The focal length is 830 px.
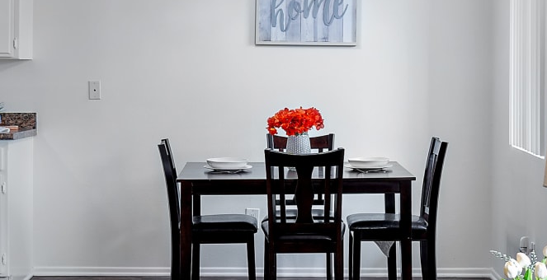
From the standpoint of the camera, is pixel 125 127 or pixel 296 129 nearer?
pixel 296 129

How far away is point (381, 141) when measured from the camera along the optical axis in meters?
5.05

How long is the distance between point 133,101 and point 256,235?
3.63ft

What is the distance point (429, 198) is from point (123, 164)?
1.88m

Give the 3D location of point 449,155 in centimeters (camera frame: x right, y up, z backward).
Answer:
(108, -9, -505)

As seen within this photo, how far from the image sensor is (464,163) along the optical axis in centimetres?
505

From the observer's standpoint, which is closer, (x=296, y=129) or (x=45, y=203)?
(x=296, y=129)

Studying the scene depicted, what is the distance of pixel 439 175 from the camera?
4.22 m

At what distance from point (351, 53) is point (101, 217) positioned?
5.93ft

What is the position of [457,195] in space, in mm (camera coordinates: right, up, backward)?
(1127, -340, -5064)

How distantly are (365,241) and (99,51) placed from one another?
1944 millimetres

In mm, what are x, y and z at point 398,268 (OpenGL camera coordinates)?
(774, -795, -5124)

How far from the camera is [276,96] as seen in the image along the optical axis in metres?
5.03

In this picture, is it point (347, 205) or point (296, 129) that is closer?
point (296, 129)

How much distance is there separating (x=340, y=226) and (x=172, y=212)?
2.92 feet

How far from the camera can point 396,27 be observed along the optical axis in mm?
5003

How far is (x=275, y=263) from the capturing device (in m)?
3.99

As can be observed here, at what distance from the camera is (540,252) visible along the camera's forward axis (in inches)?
163

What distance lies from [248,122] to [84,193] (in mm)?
1081

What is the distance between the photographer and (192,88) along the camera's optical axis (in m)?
5.02

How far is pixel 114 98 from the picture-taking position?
5018 millimetres
